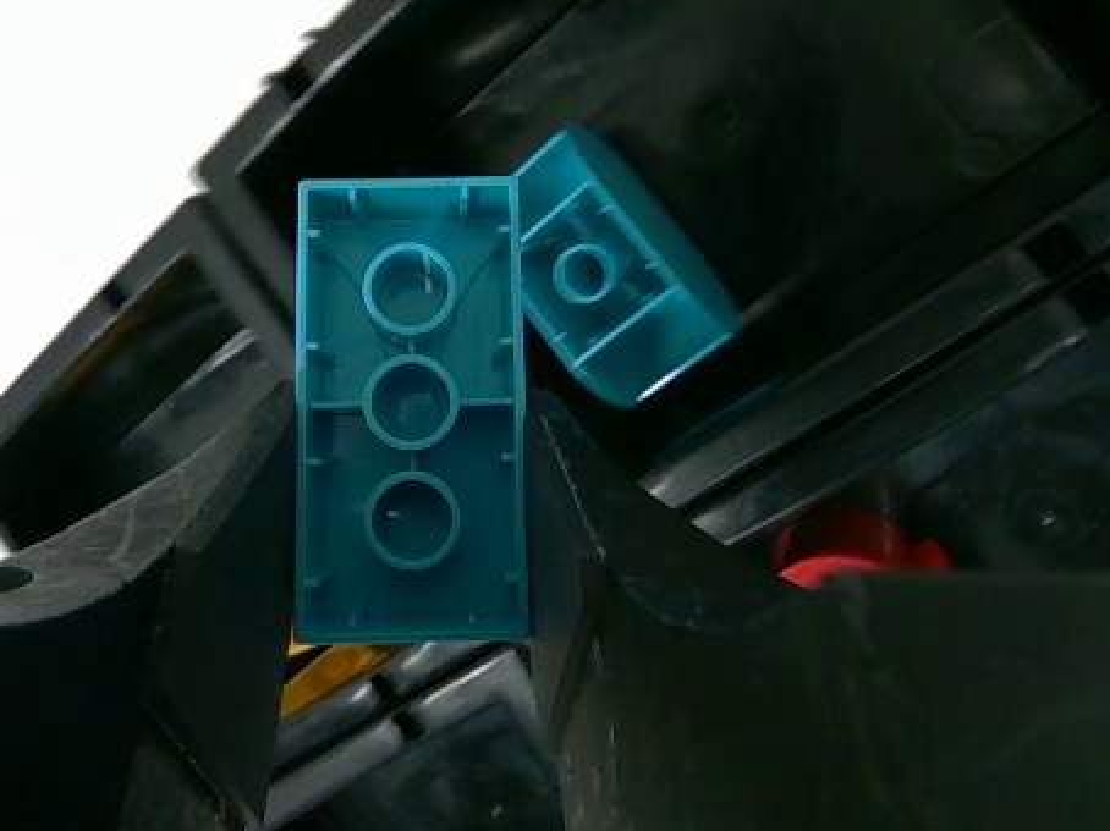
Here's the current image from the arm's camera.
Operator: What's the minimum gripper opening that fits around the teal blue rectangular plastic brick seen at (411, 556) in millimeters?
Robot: 31
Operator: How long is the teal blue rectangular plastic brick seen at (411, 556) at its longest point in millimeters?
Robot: 62
